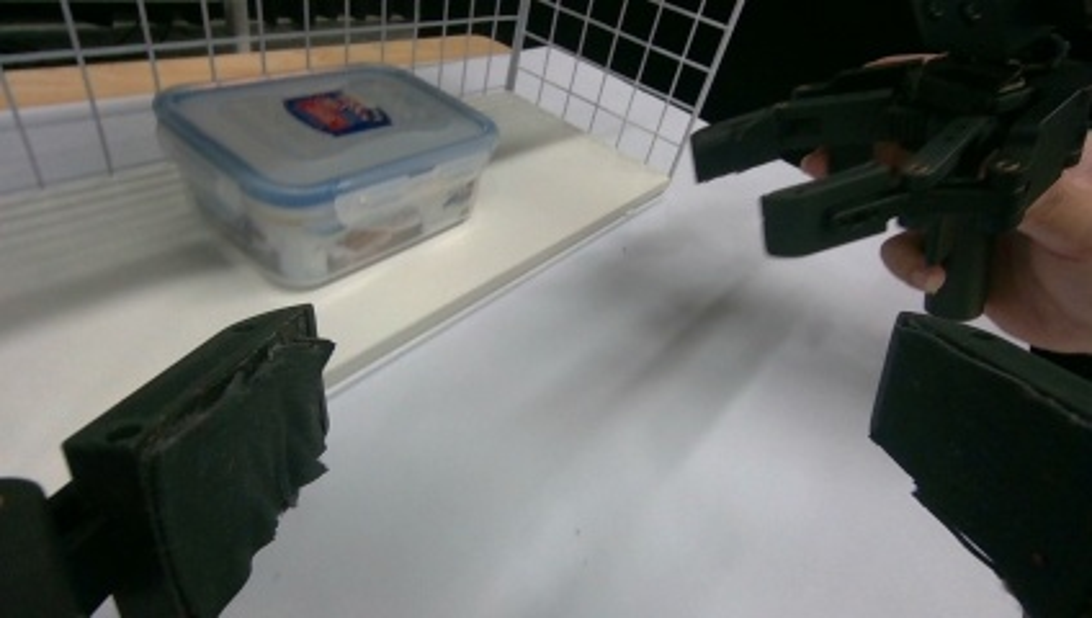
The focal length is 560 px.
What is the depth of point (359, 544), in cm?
17.3
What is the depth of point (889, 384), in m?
0.09
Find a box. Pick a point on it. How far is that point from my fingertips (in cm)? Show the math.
Where the fingertips would meet: at (593, 346), depth ≈ 11.4 cm
Box: at (330, 160), depth ≈ 21.1 cm
Forward = object depth - fingertip depth = 21.1 - 11.4 = 9.7 cm
Right of the fingertips ≈ -9.1 cm
Down from the fingertips ≈ -6.4 cm
Straight-line distance = sqrt(forward^2 + right^2 + down^2) = sqrt(9.7^2 + (-9.1)^2 + (-6.4)^2) = 14.8 cm
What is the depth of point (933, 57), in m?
0.24
